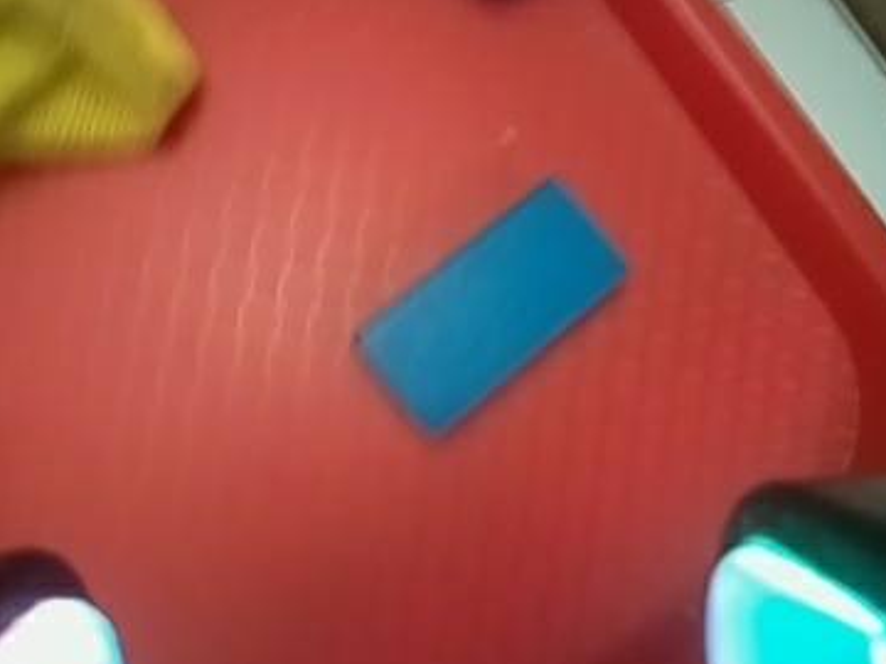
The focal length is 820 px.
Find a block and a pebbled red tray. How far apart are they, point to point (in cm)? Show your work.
Block: at (493, 306), depth: about 18.7 cm
Pebbled red tray: at (299, 557), depth: about 19.2 cm
Offset across the image: about 7.5 cm
Depth offset = 19.2 - 18.7 = 0.5 cm
Distance = sqrt(offset across the image^2 + depth offset^2) = sqrt(7.5^2 + 0.5^2) = 7.5 cm
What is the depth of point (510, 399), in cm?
19.8
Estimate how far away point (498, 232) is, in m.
0.188
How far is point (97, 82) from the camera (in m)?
0.180
